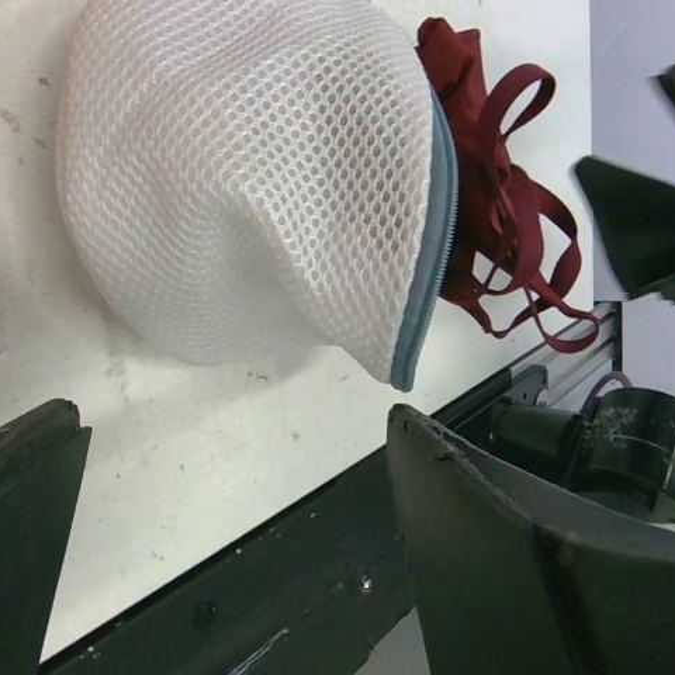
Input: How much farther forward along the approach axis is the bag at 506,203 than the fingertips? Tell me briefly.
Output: Roughly 4.0 inches ahead of the tips.
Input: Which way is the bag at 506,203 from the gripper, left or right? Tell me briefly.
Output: Should be right.
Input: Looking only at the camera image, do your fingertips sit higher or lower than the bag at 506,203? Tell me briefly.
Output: The fingertips are lower in the camera image.
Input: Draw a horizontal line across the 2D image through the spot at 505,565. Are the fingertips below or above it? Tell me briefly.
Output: The fingertips appear above the spot at 505,565 in the 2D image.
